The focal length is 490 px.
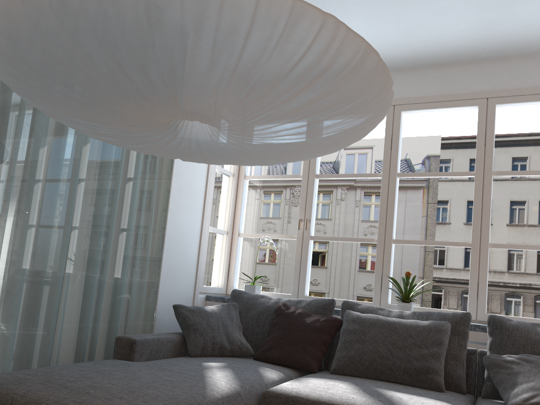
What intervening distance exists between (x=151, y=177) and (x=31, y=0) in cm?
218

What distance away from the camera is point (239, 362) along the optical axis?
2959mm

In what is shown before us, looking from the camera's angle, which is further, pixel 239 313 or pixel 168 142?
pixel 239 313

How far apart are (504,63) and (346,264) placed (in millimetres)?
58726

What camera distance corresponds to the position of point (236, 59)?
1335 millimetres

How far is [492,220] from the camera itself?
54.2 metres

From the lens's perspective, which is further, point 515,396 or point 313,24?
point 515,396

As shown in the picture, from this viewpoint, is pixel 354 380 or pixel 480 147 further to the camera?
pixel 480 147

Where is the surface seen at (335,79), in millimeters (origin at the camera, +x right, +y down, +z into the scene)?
(192, -358, 1460)

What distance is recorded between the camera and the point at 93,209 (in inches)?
116

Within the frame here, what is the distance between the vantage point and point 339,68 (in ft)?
4.67

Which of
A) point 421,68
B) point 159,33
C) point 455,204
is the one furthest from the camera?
point 455,204

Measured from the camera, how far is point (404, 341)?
2.82 m

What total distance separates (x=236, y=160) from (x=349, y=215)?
61.0 metres

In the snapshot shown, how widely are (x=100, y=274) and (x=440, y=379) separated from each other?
2.09m

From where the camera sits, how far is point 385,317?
9.84 feet

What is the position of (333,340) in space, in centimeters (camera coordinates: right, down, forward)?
(43, 94, 326)

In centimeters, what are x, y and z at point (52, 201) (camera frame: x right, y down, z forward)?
(-119, 0, 269)

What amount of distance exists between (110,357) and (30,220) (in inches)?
41.4

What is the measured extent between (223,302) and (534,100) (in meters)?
2.78

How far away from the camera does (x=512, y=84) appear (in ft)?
12.0

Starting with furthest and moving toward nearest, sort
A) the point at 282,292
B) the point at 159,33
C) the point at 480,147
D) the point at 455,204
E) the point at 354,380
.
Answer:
the point at 282,292 → the point at 455,204 → the point at 480,147 → the point at 354,380 → the point at 159,33

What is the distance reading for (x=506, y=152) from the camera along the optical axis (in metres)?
54.5
